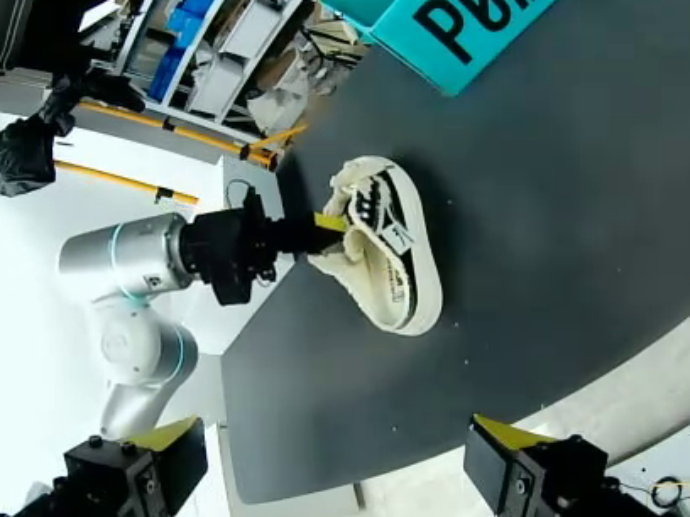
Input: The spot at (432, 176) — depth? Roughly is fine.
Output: About 44 centimetres.
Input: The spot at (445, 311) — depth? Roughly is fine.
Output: About 37 centimetres.
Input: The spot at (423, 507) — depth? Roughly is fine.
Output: About 106 centimetres.
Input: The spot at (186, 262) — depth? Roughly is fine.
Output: About 38 centimetres.
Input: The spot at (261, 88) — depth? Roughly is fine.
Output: About 248 centimetres.
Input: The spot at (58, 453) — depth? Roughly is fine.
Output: About 93 centimetres.
